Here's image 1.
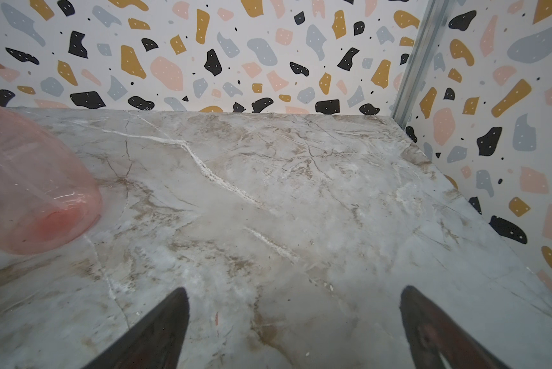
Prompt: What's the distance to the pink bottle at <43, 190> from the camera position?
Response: 182 millimeters

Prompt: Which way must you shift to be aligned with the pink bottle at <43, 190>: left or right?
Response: Left

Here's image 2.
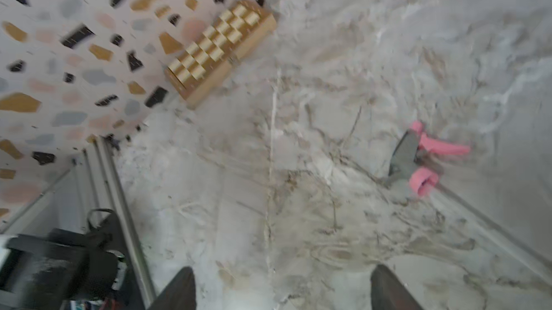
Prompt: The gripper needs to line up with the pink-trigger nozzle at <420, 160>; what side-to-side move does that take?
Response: 171 millimeters right

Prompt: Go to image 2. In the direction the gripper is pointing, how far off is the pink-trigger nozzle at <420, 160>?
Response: 237 millimeters

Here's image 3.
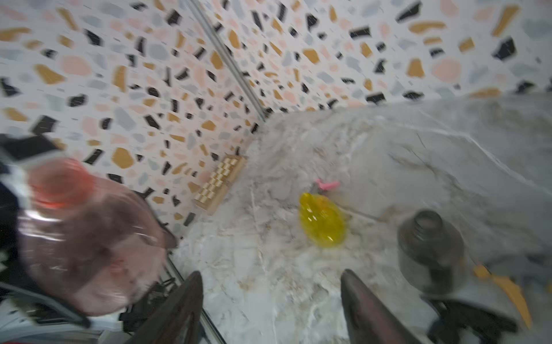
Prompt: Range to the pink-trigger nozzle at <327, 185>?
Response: 501 millimeters

